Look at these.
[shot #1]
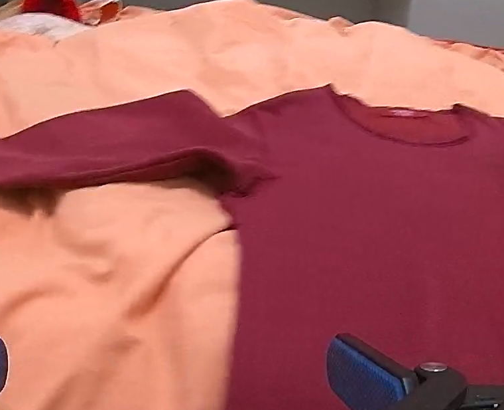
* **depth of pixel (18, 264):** 33 cm
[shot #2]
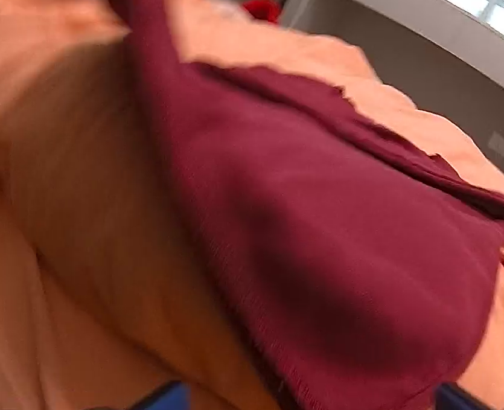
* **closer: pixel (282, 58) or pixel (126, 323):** pixel (126, 323)
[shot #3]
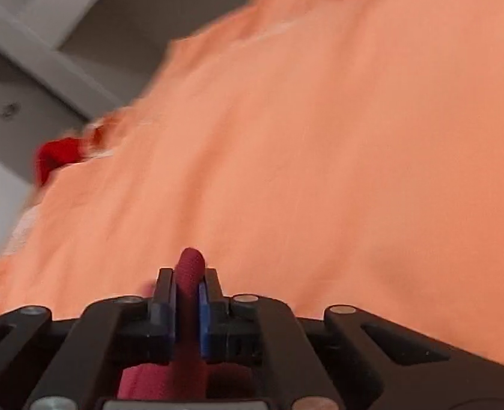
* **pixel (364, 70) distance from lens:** 25 cm
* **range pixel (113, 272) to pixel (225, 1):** 186 cm
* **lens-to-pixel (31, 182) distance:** 193 cm
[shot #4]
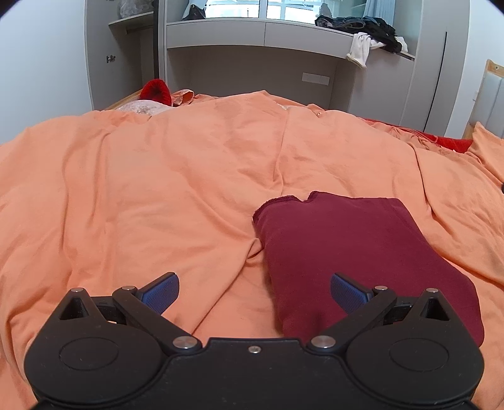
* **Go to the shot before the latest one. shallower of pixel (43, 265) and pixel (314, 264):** pixel (314, 264)
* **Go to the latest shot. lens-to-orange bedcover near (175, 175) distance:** 36 cm
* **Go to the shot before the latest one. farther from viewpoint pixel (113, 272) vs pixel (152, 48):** pixel (152, 48)
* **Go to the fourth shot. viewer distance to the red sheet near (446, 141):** 102 cm
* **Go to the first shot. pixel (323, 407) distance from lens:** 25 cm
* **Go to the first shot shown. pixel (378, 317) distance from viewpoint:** 29 cm
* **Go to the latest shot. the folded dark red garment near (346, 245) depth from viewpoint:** 24 cm
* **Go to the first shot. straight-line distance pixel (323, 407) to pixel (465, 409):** 17 cm
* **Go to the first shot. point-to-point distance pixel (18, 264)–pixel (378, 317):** 25 cm
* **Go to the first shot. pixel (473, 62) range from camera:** 78 cm
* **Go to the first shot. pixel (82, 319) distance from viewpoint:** 28 cm
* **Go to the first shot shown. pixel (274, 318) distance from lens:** 29 cm
